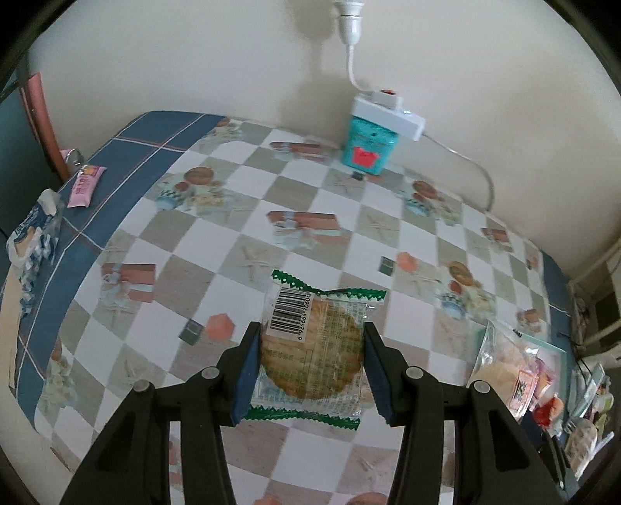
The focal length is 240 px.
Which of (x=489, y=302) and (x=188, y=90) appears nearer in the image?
(x=489, y=302)

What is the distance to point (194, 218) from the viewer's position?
28.6 cm

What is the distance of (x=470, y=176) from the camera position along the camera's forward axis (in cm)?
37.2

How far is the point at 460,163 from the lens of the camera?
361 millimetres

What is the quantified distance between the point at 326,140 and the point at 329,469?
1.678 ft

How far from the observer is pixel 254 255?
27.5 cm

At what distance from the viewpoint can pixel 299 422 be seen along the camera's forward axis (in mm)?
195

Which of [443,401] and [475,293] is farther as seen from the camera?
[475,293]

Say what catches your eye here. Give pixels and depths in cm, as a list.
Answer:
- wrapped cracker (312, 351): 10.3 cm

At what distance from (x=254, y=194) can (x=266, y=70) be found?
0.852 feet

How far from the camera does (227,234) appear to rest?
11.12 inches

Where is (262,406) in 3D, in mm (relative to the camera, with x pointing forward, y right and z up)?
(101, -23, -68)

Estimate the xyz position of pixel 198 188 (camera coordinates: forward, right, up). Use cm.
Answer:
(31.2, -16.4, 11.6)

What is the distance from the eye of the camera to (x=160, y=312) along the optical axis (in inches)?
8.73

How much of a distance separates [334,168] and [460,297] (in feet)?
0.94

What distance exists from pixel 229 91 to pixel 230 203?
0.29 m

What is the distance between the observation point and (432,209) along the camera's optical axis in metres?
0.37
